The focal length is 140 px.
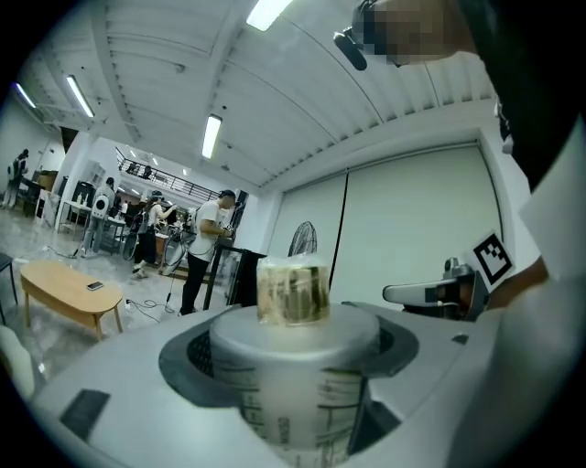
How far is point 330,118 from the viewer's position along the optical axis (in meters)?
1.437

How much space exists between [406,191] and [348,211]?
74.8cm

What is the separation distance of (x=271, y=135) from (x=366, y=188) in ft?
5.560

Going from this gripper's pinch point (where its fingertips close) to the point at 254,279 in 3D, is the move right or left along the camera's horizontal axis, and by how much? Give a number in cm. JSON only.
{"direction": "left", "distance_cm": 49.5}

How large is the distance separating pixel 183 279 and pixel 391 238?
3623 mm

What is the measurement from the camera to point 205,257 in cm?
136.5

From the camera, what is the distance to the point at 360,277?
4.662 ft

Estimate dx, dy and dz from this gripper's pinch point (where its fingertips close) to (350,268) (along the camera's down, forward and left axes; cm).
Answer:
(35.5, 143.8, -68.6)

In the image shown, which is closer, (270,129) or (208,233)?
(208,233)

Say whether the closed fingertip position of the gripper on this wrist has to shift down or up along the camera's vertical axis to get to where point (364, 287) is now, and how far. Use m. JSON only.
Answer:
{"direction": "down", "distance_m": 0.528}

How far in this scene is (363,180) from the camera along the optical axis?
1673 millimetres

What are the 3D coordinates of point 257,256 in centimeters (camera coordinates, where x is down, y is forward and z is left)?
(28.6, 172.4, 43.7)

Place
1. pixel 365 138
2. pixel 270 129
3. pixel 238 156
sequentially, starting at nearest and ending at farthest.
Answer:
pixel 365 138, pixel 270 129, pixel 238 156

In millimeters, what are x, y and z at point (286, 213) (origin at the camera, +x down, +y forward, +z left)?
(-454, 2984, 127)

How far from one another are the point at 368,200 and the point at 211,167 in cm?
380.0

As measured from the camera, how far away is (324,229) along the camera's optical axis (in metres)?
2.004

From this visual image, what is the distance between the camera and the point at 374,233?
141.1 centimetres

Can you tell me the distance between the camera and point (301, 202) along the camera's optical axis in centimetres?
264.5

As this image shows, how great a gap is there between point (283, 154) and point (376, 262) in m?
2.350

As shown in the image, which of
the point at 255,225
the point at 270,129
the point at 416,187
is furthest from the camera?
the point at 255,225

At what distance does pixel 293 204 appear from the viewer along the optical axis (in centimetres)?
284.8

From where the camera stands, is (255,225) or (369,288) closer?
(369,288)

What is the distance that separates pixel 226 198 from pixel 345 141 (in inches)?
71.79

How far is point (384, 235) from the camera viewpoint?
1322 millimetres

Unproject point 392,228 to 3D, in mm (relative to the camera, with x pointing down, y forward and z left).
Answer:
(-64, 1266, -1054)

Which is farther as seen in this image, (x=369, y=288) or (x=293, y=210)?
(x=293, y=210)

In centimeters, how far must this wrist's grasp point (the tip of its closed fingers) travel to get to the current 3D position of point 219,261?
146.3
